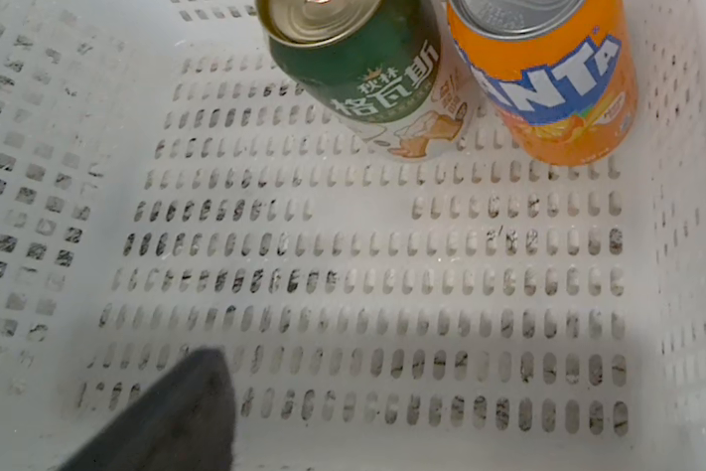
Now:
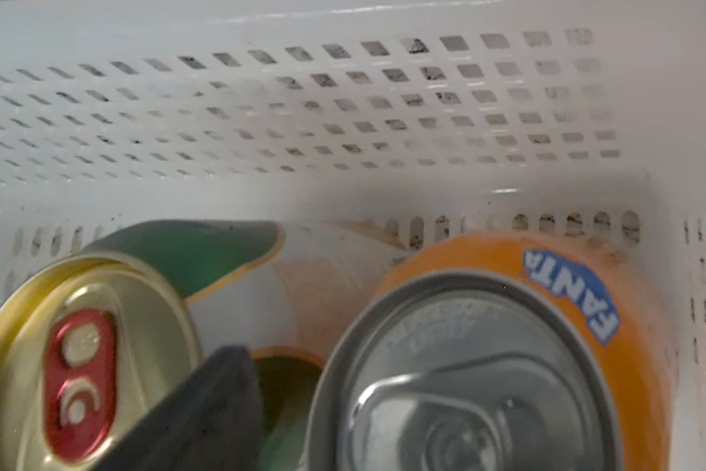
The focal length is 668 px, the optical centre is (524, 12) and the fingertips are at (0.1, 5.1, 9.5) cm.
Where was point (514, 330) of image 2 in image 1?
out of view
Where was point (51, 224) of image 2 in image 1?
[211, 55]
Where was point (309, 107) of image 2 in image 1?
out of view
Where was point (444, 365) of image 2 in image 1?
out of view
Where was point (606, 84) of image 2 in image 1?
out of view
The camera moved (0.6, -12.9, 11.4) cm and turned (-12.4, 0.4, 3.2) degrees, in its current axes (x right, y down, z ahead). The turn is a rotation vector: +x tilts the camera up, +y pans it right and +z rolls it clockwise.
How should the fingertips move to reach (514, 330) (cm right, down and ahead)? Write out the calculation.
Match in image 1: out of view, so can't triangulate
Depth: about 10.9 cm
Right of the camera: about -0.2 cm
Down from the camera: about 4.8 cm
Offset = (right, down, depth) - fingertips = (-0.2, 4.8, 10.9) - (0.1, 5.1, 9.5) = (-0.3, -0.3, 1.4) cm
Between the fingers? maybe
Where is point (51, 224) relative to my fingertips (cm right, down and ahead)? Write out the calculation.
Match in image 1: (211, 55)
Lens distortion: small
Without the rotation = (211, 55) rotated by (12.4, -0.4, -3.2) degrees = (202, -73)
Parallax in y = -73 - 224 = -297 px
Pixels from centre = -73 - 12 = -85 px
Depth = (focal length * move down - pixels from centre * move ahead) / parallax = (668 * (-12.9) - (-85) * 11.4) / (-297) = (-8617.2 - (-969)) / (-297) = -7648.2 / (-297) = 25.8 cm
Right of the camera: about -18.4 cm
Down from the camera: about 7.6 cm
Offset = (right, down, depth) - fingertips = (-18.4, 7.6, 25.8) - (0.1, 5.1, 9.5) = (-18.5, 2.5, 16.3) cm
Between the fingers? no
